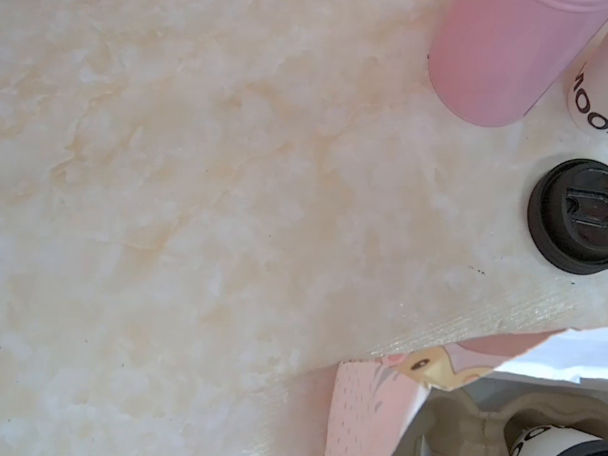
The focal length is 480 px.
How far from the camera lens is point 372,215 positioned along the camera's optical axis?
1.306ft

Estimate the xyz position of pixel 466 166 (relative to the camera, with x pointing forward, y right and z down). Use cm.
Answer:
(40.9, 14.1, -4.8)

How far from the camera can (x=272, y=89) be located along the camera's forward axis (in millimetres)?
428

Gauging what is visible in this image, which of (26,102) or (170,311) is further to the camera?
(26,102)

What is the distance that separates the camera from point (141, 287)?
0.383 m

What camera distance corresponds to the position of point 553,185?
37.9 centimetres

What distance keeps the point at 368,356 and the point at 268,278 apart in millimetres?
97

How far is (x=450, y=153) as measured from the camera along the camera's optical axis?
1.352ft

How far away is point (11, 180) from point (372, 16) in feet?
1.068

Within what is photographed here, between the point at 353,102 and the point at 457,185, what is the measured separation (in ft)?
0.364

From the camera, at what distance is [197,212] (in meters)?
0.399

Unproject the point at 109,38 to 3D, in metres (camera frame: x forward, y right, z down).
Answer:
(0.440, -0.160, -0.145)

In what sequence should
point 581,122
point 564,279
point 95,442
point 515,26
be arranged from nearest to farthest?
point 515,26
point 95,442
point 564,279
point 581,122

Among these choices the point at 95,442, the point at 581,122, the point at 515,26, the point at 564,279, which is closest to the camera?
the point at 515,26

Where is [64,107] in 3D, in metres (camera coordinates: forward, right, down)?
(0.423, -0.192, -0.088)

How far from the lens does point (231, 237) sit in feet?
1.292

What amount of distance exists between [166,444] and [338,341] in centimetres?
14.6

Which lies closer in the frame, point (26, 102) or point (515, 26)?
point (515, 26)

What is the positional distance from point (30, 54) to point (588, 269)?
486 millimetres

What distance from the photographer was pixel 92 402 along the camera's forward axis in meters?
0.360

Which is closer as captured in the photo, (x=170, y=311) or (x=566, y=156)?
(x=170, y=311)

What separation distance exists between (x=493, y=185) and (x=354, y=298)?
152mm

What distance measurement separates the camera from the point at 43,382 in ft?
1.197
